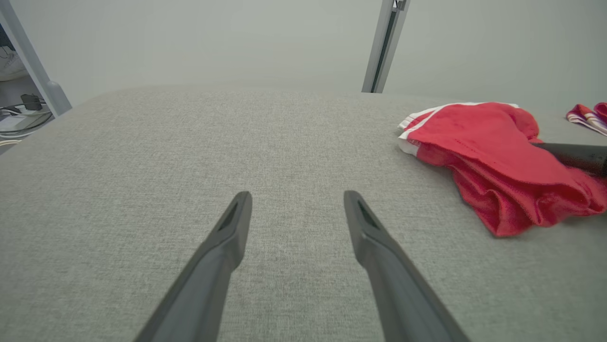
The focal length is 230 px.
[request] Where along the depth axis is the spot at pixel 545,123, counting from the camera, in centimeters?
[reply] Around 35.7 centimeters.
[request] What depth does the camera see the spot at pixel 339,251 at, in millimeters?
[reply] Around 160 millimeters.
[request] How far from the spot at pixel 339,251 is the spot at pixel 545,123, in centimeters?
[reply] Around 43.7 centimeters.
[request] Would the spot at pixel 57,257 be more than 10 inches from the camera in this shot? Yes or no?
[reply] No.
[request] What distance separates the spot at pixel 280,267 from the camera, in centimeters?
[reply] Around 15.1 centimeters.
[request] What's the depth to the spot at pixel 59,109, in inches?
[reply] Around 29.8 inches.
